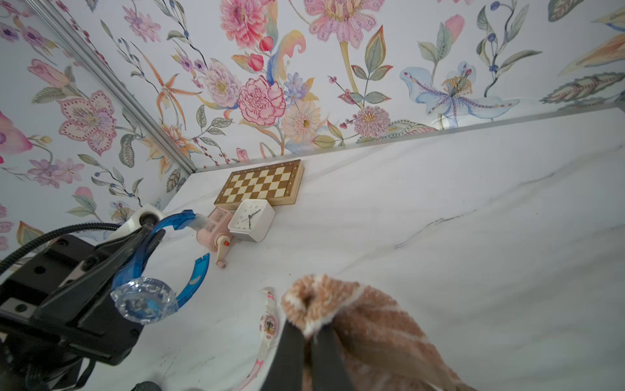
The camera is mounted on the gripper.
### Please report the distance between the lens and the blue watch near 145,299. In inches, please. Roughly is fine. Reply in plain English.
The range from the camera to the blue watch near 145,299 is 6 in.

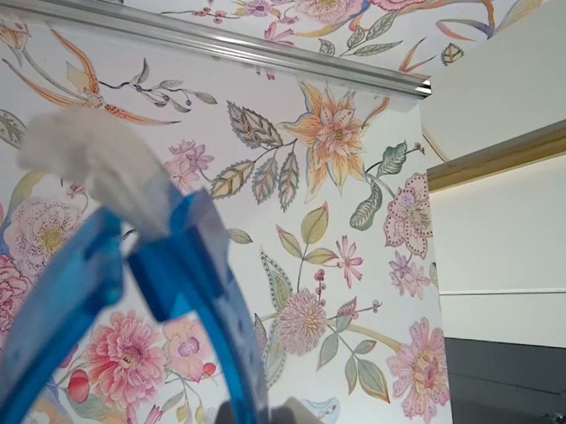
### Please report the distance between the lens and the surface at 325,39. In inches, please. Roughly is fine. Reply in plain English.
The range from the camera to the surface at 325,39 is 31 in.

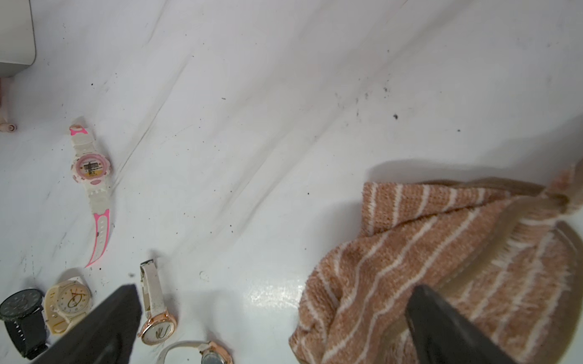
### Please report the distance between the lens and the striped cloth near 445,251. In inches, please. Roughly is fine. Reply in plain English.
The range from the camera to the striped cloth near 445,251 is 6 in.

